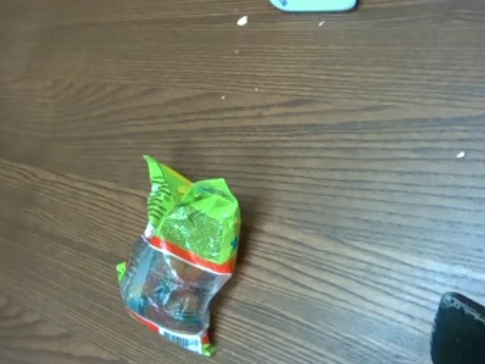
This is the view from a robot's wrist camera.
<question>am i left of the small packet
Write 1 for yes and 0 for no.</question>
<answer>0</answer>
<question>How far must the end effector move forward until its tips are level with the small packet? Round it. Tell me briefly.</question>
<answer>Still 0.25 metres.</answer>
